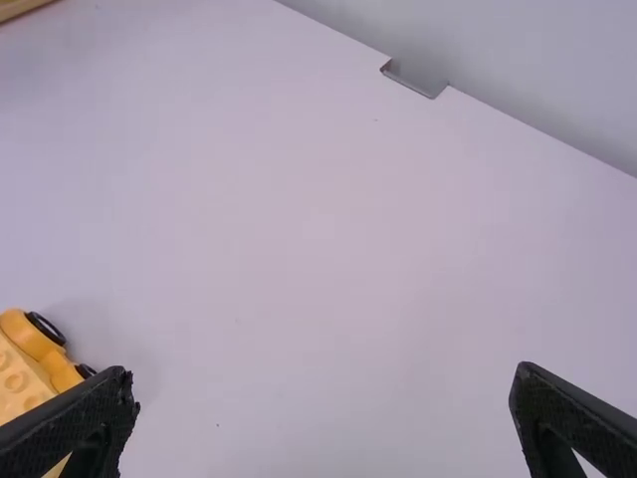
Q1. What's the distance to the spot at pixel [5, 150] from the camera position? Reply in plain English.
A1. It's about 309 mm away.

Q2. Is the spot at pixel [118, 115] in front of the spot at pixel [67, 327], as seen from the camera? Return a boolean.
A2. false

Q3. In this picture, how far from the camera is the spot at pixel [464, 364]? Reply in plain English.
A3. About 242 mm from the camera.

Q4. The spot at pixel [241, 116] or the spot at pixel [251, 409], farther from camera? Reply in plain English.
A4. The spot at pixel [241, 116] is further.

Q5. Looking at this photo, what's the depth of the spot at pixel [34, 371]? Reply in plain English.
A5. Around 195 mm.

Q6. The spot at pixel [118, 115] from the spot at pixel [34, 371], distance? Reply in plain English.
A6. Looks like 228 mm.

